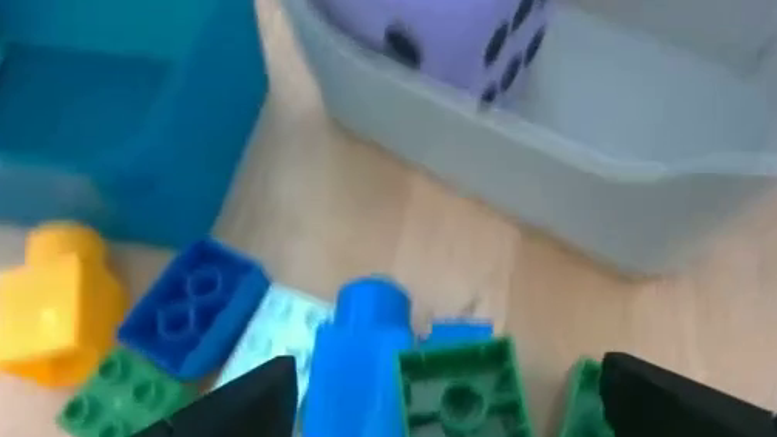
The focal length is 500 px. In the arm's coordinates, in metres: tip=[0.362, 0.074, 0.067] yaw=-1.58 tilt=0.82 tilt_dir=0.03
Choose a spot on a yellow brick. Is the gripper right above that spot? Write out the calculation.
Yellow brick: at (44, 315)
Where the gripper would land: (443, 396)
Error right in the picture ≈ -0.134 m
Error up in the picture ≈ 0.034 m
Picture right, in the arm's axes = (cos(yaw), sin(yaw)) = (cos(-1.58), sin(-1.58)) = (-0.009, -1.000)
Picture up, in the arm's axes = (-sin(yaw), cos(yaw)) = (1.000, -0.009)
Move = error right × picture right + error up × picture up = -0.134 × (-0.009, -1.000) + 0.034 × (1.000, -0.009) = (0.035, 0.134) m
Target = tip + move = (0.362, 0.074) + (0.035, 0.134) = (0.397, 0.208) m
Length of the move = √(0.035² + 0.134²) = 0.138 m
Lined up (within 0.02 m)? 0.138 ≥ 0.02, so no
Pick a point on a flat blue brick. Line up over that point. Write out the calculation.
Flat blue brick: at (187, 309)
Where the gripper would land: (443, 396)
Error right in the picture ≈ -0.088 m
Error up in the picture ≈ 0.039 m
Picture right, in the arm's axes = (cos(yaw), sin(yaw)) = (cos(-1.58), sin(-1.58)) = (-0.009, -1.000)
Picture up, in the arm's axes = (-sin(yaw), cos(yaw)) = (1.000, -0.009)
Move = error right × picture right + error up × picture up = -0.088 × (-0.009, -1.000) + 0.039 × (1.000, -0.009) = (0.040, 0.088) m
Target = tip + move = (0.362, 0.074) + (0.040, 0.088) = (0.402, 0.162) m
Length of the move = √(0.040² + 0.088²) = 0.097 m
Lined up already (within 0.02 m)? 0.097 ≥ 0.02, so no
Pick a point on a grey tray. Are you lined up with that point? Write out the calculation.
Grey tray: at (627, 170)
Where the gripper would land: (443, 396)
Error right in the picture ≈ 0.055 m
Error up in the picture ≈ 0.063 m
Picture right, in the arm's axes = (cos(yaw), sin(yaw)) = (cos(-1.58), sin(-1.58)) = (-0.009, -1.000)
Picture up, in the arm's axes = (-sin(yaw), cos(yaw)) = (1.000, -0.009)
Move = error right × picture right + error up × picture up = 0.055 × (-0.009, -1.000) + 0.063 × (1.000, -0.009) = (0.063, -0.056) m
Target = tip + move = (0.362, 0.074) + (0.063, -0.056) = (0.425, 0.018) m
Length of the move = √(0.063² + (-0.056)²) = 0.084 m
Lined up (within 0.02 m)? 0.084 ≥ 0.02, so no
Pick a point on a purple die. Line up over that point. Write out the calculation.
Purple die: at (465, 37)
Where the gripper would land: (443, 396)
Error right in the picture ≈ 0.011 m
Error up in the picture ≈ 0.114 m
Picture right, in the arm's axes = (cos(yaw), sin(yaw)) = (cos(-1.58), sin(-1.58)) = (-0.009, -1.000)
Picture up, in the arm's axes = (-sin(yaw), cos(yaw)) = (1.000, -0.009)
Move = error right × picture right + error up × picture up = 0.011 × (-0.009, -1.000) + 0.114 × (1.000, -0.009) = (0.114, -0.012) m
Target = tip + move = (0.362, 0.074) + (0.114, -0.012) = (0.476, 0.062) m
Length of the move = √(0.114² + (-0.012)²) = 0.115 m
Lined up already (within 0.02 m)? 0.115 ≥ 0.02, so no
